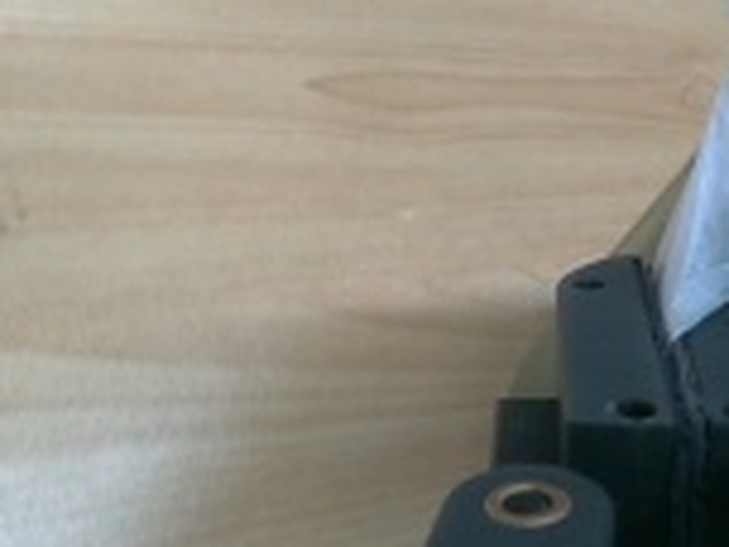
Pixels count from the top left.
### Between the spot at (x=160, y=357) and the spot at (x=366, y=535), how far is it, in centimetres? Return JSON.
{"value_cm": 5.0}

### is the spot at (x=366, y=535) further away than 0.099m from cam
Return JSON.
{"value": true}

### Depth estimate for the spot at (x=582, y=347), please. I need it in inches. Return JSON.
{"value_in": 3.8}

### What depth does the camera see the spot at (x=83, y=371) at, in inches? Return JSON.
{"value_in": 7.7}

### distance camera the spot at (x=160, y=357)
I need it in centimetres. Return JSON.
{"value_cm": 20.3}

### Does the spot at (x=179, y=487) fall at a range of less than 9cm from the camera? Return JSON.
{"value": false}

